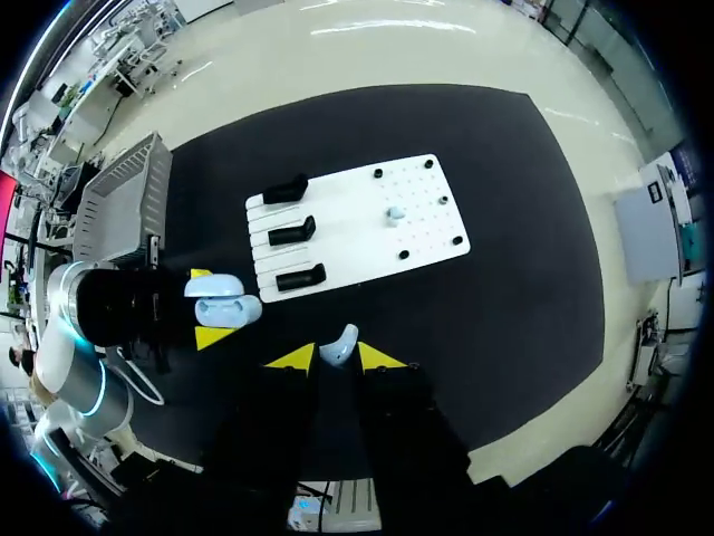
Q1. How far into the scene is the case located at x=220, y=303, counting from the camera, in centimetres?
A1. 15.2 centimetres

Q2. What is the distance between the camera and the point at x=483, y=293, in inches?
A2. 11.4 inches

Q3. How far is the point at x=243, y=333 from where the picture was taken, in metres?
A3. 0.303 metres

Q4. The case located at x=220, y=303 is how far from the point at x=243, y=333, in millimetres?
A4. 176 millimetres

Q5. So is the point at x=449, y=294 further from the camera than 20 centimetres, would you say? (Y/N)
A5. Y

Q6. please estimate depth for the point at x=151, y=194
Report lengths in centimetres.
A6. 29.8 centimetres

